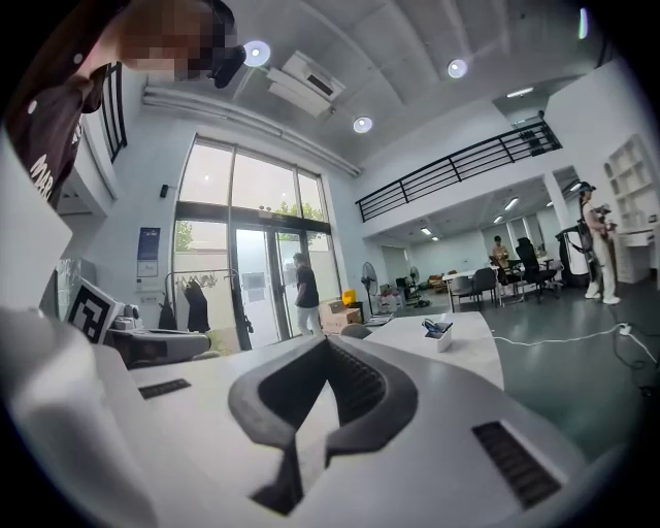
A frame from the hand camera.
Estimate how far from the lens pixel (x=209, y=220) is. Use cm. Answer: The z-distance from the camera to pixel (x=209, y=220) is 231.1 cm.
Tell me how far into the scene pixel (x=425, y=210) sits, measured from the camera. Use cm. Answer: Relative to the camera, pixel (x=425, y=210) sits at a depth of 360.0 cm.
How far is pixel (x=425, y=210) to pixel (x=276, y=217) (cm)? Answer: Going straight from pixel (x=425, y=210) to pixel (x=276, y=217) covers 367.6 cm.
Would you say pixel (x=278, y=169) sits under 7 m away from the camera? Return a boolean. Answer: True
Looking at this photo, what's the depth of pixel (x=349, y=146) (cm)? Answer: Pixel (x=349, y=146) lies at roughly 496.4 cm from the camera.
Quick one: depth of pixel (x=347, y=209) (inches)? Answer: From the lens, pixel (x=347, y=209) is about 188.7 in away.
